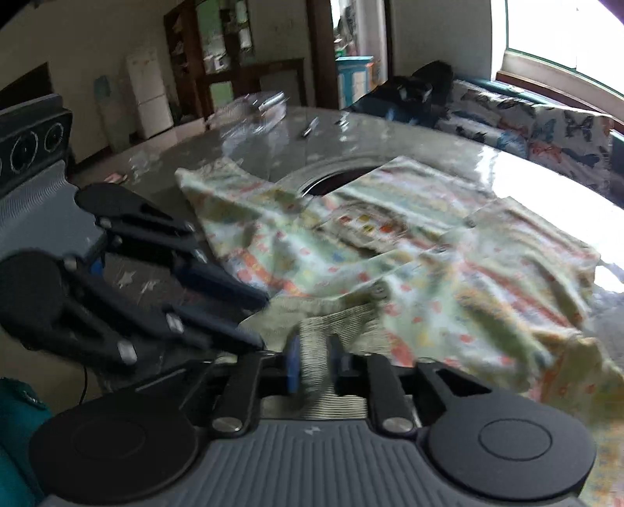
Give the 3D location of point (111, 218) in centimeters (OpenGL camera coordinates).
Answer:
(-12.5, 3.2, -14.8)

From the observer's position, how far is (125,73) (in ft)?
9.842

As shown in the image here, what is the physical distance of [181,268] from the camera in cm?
17.1

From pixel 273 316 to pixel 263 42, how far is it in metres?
3.295

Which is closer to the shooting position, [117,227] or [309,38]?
[117,227]

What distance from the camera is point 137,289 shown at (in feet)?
0.876

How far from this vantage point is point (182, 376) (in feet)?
0.272

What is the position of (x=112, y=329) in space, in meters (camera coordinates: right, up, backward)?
(-0.097, -0.029, -0.115)

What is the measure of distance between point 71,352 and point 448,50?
234.0 centimetres

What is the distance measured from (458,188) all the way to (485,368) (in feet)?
0.907

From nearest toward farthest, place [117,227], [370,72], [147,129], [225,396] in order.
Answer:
[225,396] < [117,227] < [370,72] < [147,129]

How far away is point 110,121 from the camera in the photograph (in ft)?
10.892

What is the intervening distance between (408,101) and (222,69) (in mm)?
2127

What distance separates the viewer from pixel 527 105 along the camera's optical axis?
115.3 centimetres

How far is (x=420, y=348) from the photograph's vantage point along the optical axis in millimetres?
186

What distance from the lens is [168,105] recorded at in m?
3.837

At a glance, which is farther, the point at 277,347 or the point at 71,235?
the point at 277,347
